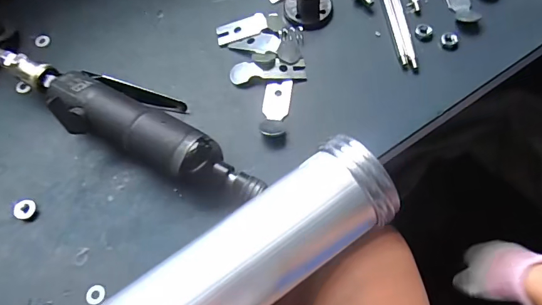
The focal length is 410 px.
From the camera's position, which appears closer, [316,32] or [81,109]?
[81,109]

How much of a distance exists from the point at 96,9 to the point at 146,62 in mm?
84

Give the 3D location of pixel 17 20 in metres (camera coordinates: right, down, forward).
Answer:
(-0.229, -0.119, 0.380)

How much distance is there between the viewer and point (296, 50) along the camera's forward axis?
1.148 feet

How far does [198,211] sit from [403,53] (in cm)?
21.3

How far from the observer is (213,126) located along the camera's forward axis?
1.089 feet

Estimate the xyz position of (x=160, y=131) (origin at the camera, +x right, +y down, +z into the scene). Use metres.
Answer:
(-0.075, -0.014, 0.282)

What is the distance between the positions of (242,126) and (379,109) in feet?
0.368

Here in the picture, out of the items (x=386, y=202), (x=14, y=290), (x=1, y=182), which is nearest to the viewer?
(x=386, y=202)

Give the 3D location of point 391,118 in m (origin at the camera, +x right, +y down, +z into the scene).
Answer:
(0.097, -0.028, 0.326)

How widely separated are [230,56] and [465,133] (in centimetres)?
38.8

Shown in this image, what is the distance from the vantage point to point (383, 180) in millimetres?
212

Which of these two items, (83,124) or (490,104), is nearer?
(83,124)

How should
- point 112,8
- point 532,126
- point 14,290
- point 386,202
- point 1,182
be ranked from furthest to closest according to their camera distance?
point 532,126, point 112,8, point 1,182, point 14,290, point 386,202

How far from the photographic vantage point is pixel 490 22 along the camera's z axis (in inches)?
13.97

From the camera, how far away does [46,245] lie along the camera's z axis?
29.6cm

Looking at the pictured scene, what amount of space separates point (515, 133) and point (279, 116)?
1.306 feet

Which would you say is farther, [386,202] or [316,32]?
[316,32]

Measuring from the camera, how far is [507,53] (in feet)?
1.118

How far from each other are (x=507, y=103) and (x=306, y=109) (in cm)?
36.6

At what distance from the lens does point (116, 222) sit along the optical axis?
30.1 cm

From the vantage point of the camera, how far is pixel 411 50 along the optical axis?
0.342 m

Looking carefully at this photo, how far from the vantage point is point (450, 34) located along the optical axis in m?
0.348
